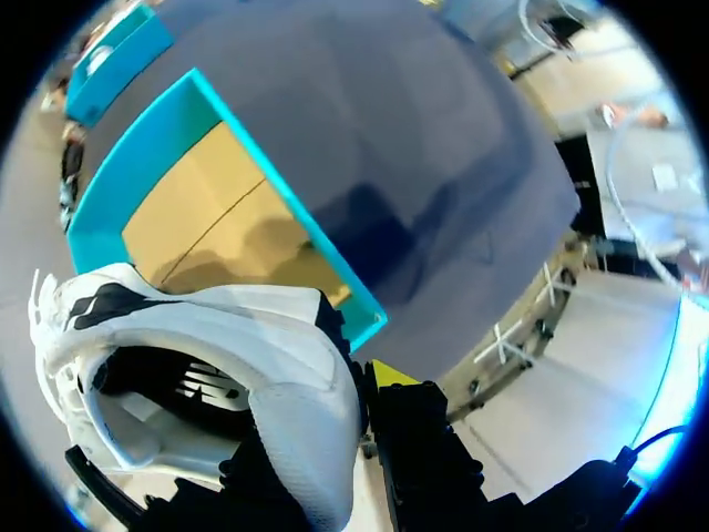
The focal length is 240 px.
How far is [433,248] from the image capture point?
0.355 meters

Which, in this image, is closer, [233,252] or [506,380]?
[233,252]

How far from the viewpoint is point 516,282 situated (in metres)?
0.390

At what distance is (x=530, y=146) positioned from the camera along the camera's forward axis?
36.9 cm

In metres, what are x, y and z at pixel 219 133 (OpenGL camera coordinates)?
(-0.213, 0.222, -0.285)

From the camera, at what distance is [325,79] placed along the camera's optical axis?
11.86 inches

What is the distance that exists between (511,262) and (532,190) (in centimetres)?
18.0

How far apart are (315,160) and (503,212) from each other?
1.153 feet

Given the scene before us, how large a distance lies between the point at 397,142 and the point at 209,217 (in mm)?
313

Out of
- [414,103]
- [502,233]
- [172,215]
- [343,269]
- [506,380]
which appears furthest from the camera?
[506,380]

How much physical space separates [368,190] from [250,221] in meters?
0.177

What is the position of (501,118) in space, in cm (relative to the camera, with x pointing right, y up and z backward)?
(32.6, 33.6, -35.2)

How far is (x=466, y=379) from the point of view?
51.19 inches

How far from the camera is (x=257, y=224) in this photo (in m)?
0.311

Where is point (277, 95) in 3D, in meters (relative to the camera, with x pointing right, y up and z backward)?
(-0.124, 0.292, -0.294)

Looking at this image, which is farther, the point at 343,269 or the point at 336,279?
the point at 336,279

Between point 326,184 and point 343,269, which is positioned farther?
point 326,184

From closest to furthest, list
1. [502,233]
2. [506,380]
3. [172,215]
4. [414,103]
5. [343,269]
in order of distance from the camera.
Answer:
[343,269] < [172,215] < [414,103] < [502,233] < [506,380]

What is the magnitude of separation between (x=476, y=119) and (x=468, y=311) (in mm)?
379

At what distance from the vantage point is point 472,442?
0.968m

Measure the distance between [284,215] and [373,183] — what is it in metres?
0.140

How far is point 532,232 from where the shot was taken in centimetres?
38.6

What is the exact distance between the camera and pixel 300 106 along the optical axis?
303 millimetres
